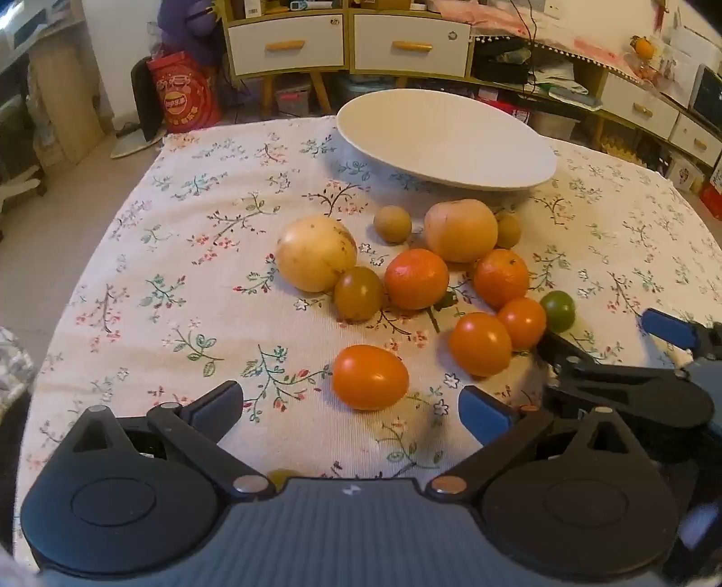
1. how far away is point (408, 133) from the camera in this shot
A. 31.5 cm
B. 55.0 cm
A
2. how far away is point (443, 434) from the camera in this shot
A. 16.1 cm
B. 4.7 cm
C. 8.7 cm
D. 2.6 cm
A
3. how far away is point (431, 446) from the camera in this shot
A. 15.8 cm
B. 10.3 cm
A
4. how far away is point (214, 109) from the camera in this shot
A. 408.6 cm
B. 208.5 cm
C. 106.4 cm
C
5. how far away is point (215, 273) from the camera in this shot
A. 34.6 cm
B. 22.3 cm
B
